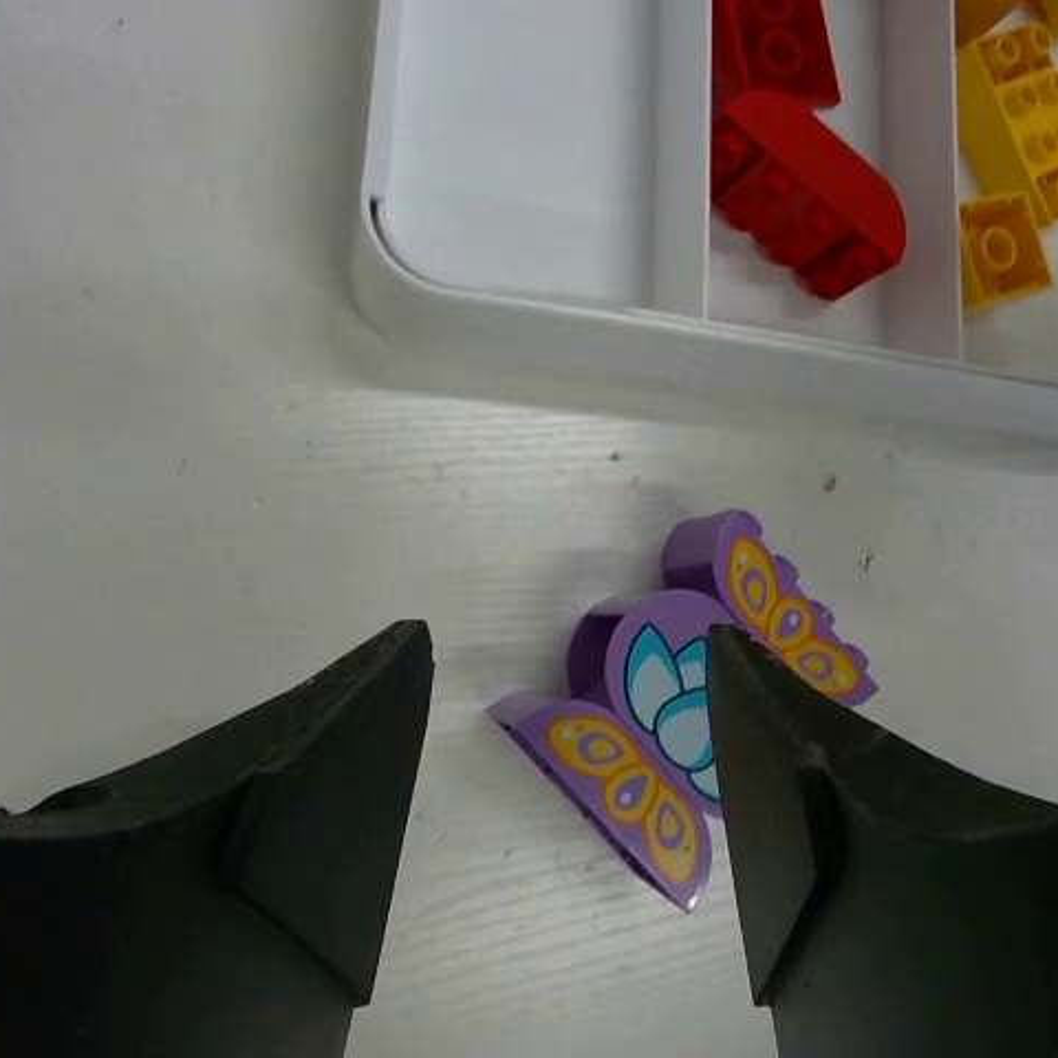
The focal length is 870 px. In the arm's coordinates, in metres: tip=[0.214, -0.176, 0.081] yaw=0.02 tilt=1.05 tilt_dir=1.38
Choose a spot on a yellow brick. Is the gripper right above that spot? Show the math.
Yellow brick: pixel (1006, 258)
Where the gripper would land: (485, 640)
Offset right in the image ~ 0.154 m
Offset up in the image ~ 0.115 m
Image right, in the arm's axes = (cos(yaw), sin(yaw)) = (cos(0.02), sin(0.02)) = (1.000, 0.020)
Image up, in the arm's axes = (-sin(yaw), cos(yaw)) = (-0.020, 1.000)
Move = offset right * image right + offset up * image up = 0.154 * (1.000, 0.020) + 0.115 * (-0.020, 1.000) = (0.152, 0.118) m
New position = tip + move = (0.214, -0.176) + (0.152, 0.118) = (0.366, -0.058) m
Distance to move = sqrt(0.152**2 + 0.118**2) = 0.192 m
Lined up (within 0.02 m)? 0.192 >= 0.02, so no
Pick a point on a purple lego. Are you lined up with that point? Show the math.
Purple lego: pixel (717, 556)
Where the gripper would land: (485, 640)
Offset right in the image ~ 0.052 m
Offset up in the image ~ 0.020 m
Image right, in the arm's axes = (cos(yaw), sin(yaw)) = (cos(0.02), sin(0.02)) = (1.000, 0.020)
Image up, in the arm's axes = (-sin(yaw), cos(yaw)) = (-0.020, 1.000)
Move = offset right * image right + offset up * image up = 0.052 * (1.000, 0.020) + 0.020 * (-0.020, 1.000) = (0.052, 0.021) m
New position = tip + move = (0.214, -0.176) + (0.052, 0.021) = (0.266, -0.155) m
Distance to move = sqrt(0.052**2 + 0.021**2) = 0.056 m
Lined up (within 0.02 m)? 0.056 >= 0.02, so no
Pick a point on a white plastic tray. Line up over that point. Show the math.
White plastic tray: pixel (541, 232)
Where the gripper would land: (485, 640)
Offset right in the image ~ 0.013 m
Offset up in the image ~ 0.110 m
Image right, in the arm's axes = (cos(yaw), sin(yaw)) = (cos(0.02), sin(0.02)) = (1.000, 0.020)
Image up, in the arm's axes = (-sin(yaw), cos(yaw)) = (-0.020, 1.000)
Move = offset right * image right + offset up * image up = 0.013 * (1.000, 0.020) + 0.110 * (-0.020, 1.000) = (0.011, 0.110) m
New position = tip + move = (0.214, -0.176) + (0.011, 0.110) = (0.225, -0.066) m
Distance to move = sqrt(0.011**2 + 0.110**2) = 0.111 m
Lined up already (within 0.02 m)? 0.111 >= 0.02, so no
